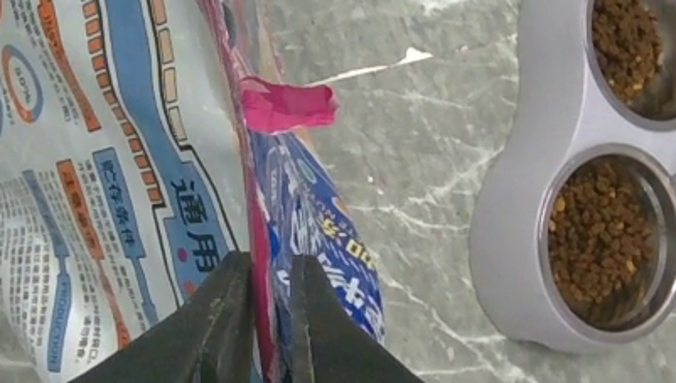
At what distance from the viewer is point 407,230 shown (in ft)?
1.62

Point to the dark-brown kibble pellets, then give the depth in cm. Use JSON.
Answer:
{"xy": [602, 233], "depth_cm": 51.8}

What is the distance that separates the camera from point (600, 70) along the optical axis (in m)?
0.53

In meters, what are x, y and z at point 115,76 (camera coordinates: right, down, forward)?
(-0.053, -0.027, 0.170)

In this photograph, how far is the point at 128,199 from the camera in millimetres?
179

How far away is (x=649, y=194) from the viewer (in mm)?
528

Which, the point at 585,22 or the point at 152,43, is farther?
the point at 585,22

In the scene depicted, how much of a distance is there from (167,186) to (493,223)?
36.4 centimetres

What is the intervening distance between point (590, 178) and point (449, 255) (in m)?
0.11

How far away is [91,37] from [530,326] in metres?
0.40

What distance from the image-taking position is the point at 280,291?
0.440ft

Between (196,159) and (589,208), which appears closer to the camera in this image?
(196,159)

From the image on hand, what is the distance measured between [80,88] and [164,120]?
0.04 metres

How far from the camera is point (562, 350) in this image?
1.674ft

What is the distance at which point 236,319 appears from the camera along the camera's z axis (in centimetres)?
11.2

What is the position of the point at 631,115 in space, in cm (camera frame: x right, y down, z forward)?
(20.1, -5.3, 51.4)

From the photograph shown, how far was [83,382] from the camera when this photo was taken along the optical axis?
80 mm

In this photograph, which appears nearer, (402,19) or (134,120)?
(134,120)
